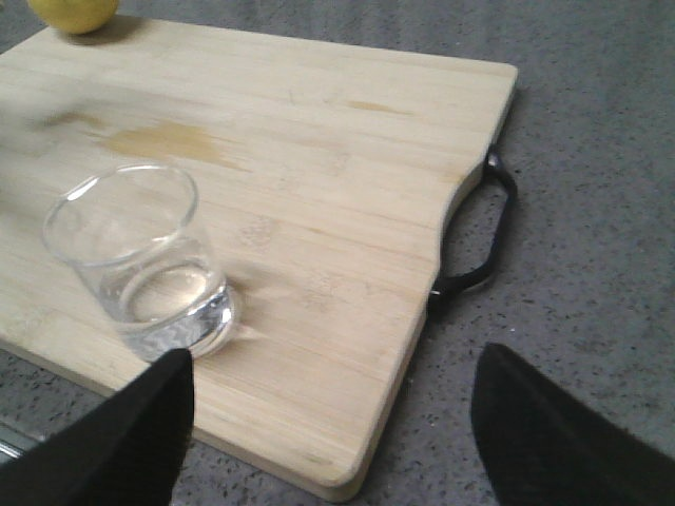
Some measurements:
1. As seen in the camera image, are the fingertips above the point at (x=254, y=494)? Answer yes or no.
yes
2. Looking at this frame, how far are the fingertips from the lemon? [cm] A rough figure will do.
38
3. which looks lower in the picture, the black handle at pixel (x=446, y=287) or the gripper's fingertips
the gripper's fingertips
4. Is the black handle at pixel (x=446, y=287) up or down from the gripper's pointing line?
down
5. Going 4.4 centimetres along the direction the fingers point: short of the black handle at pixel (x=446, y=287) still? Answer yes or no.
yes
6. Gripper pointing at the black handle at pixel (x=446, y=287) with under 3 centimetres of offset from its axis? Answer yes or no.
no
